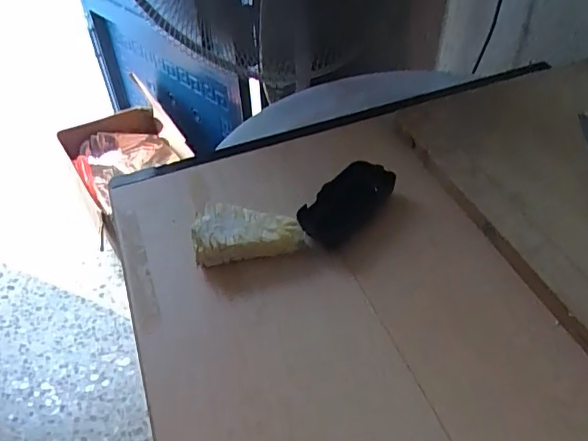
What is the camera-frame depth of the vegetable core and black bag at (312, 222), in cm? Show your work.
Edges: (193, 248), (394, 188)
Real size across the view: about 20.1 cm
Apparent size = sqrt((394 - 193)^2 + (248 - 188)^2) = 210 px
Focal length: about 510 px
Depth = focal length * real size / apparent size = 510 * 20.1 / 210 = 48.8 cm
